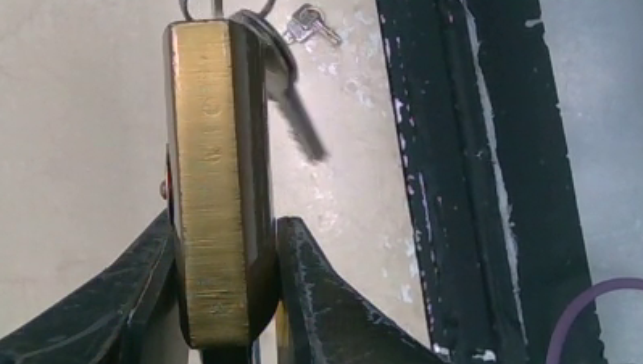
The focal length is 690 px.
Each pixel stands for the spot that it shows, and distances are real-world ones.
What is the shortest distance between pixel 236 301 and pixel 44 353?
0.092ft

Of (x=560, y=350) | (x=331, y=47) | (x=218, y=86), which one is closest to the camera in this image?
(x=218, y=86)

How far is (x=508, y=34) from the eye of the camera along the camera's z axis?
1.614 ft

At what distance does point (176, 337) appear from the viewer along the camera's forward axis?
8.3cm

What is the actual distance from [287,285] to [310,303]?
0.42 inches

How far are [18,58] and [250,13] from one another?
0.199 metres

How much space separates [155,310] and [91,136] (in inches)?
18.72

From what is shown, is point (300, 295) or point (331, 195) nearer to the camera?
point (300, 295)

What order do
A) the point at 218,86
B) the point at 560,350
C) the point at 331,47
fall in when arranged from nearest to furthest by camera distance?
1. the point at 218,86
2. the point at 560,350
3. the point at 331,47

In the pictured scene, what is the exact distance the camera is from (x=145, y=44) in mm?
534

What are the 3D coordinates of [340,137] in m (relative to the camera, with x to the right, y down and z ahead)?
(0.013, -0.033, 0.511)

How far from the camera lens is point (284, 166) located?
0.515 metres

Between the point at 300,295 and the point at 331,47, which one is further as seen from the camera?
the point at 331,47

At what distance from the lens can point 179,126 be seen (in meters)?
0.095

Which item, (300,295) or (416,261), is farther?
(416,261)

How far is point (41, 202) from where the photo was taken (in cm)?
53.8

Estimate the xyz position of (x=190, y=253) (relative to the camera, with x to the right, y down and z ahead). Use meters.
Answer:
(-0.018, 0.010, 0.097)

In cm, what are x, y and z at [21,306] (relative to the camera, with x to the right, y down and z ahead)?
(-23.5, 9.7, 53.5)

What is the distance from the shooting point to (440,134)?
1.633 ft

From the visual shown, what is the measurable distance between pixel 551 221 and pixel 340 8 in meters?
0.213

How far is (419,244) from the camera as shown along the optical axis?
0.498 meters

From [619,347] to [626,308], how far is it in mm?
25

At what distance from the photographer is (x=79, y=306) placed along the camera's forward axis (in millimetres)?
91
